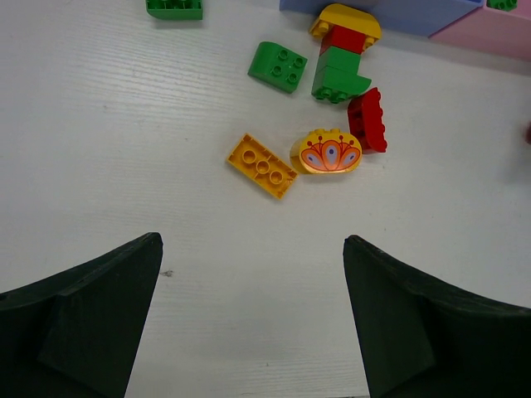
### What width must the gripper clear to close on the green block located at (277, 65)? I need it in cm.
4.7 centimeters

